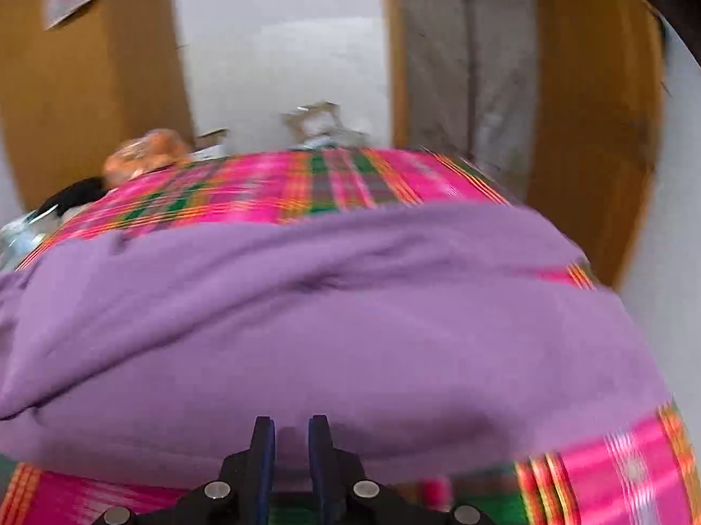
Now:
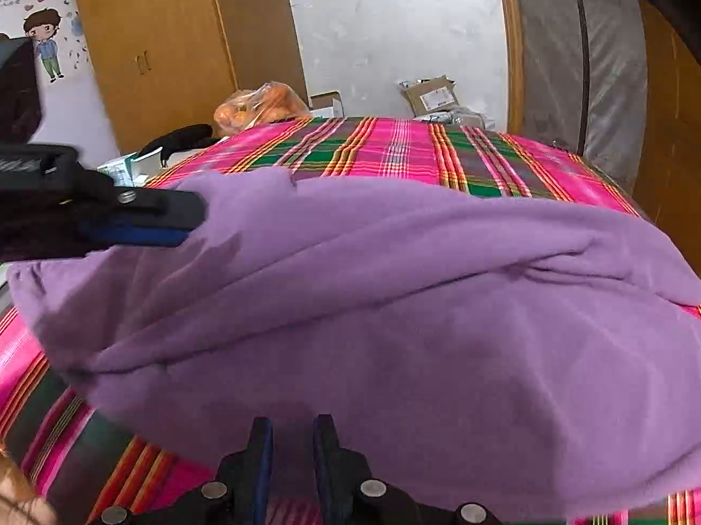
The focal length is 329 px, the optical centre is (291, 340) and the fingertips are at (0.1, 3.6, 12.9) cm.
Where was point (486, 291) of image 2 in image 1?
[280, 308]
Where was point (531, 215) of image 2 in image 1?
[337, 229]
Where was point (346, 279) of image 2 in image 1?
[148, 322]
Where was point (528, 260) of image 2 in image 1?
[319, 273]
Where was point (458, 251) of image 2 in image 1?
[243, 279]
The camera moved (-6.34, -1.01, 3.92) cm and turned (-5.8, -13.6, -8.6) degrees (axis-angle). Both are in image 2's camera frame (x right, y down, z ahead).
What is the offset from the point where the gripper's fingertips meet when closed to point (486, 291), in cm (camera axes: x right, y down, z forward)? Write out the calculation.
In image 1: (280, 308)
Lens distortion: too large to triangulate
Estimated depth ≈ 16.1 cm
Right of the camera ≈ 11.0 cm
Down from the camera ≈ -2.7 cm
From the fingertips = (right, down, depth) - fingertips = (11.0, -2.7, 16.1) - (0.1, 3.6, 12.9) = (10.9, -6.3, 3.2) cm
Between the fingers? no
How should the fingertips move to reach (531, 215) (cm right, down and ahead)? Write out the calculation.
In image 1: (337, 229)
Lens distortion: too large to triangulate
Estimated depth ≈ 15.9 cm
Right of the camera ≈ 15.5 cm
Down from the camera ≈ -8.1 cm
From the fingertips = (right, down, depth) - fingertips = (15.5, -8.1, 15.9) - (0.1, 3.6, 12.9) = (15.4, -11.7, 3.0) cm
Between the fingers? no
